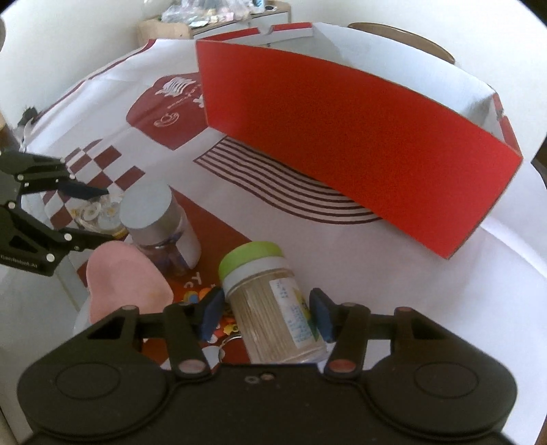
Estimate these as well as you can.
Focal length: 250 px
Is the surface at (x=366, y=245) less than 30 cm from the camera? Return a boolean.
true

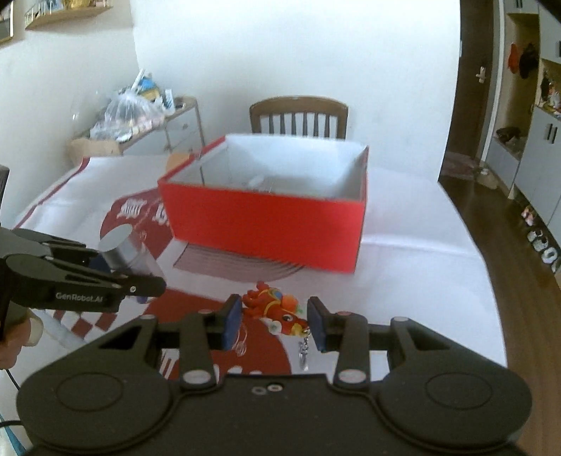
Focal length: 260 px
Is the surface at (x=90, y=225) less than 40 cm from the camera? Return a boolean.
false

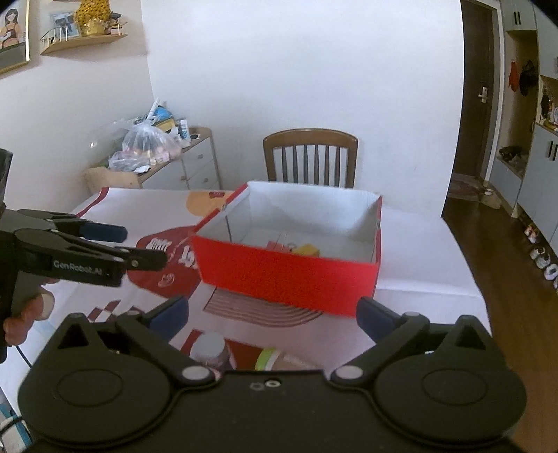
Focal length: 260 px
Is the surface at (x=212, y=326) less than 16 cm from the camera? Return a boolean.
false

